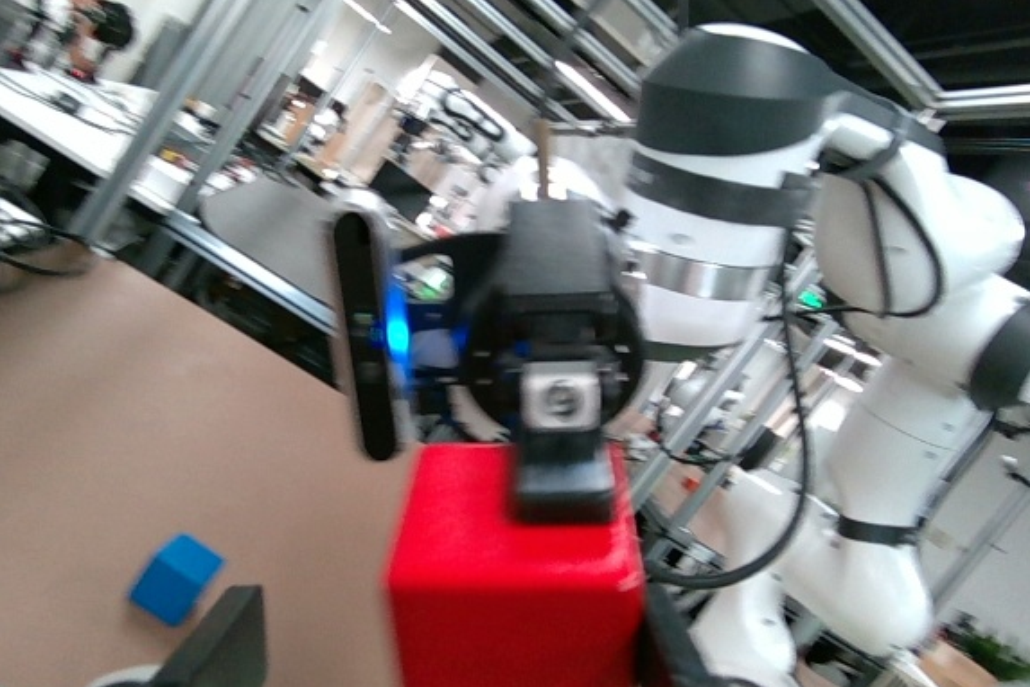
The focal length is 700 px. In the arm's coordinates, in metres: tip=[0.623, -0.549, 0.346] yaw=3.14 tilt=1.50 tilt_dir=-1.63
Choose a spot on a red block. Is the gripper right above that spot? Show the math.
Red block: at (516, 617)
Spot straight below the gripper: (448, 605)
Gap right in the picture ≈ 0.006 m
Gap up in the picture ≈ -0.022 m
Picture right, in the arm's axes = (cos(yaw), sin(yaw)) = (cos(3.14), sin(3.14)) = (-1.000, 0.002)
Picture up, in the arm's axes = (-sin(yaw), cos(yaw)) = (-0.002, -1.000)
Move = gap right × picture right + gap up × picture up = 0.006 × (-1.000, 0.002) + (-0.022) × (-0.002, -1.000) = (-0.006, 0.022) m
Target = tip + move = (0.623, -0.549) + (-0.006, 0.022) = (0.617, -0.527) m
Distance to move = √((-0.006)² + 0.022²) = 0.023 m
Lined up (within 0.02 m)? 0.023 ≥ 0.02, so no
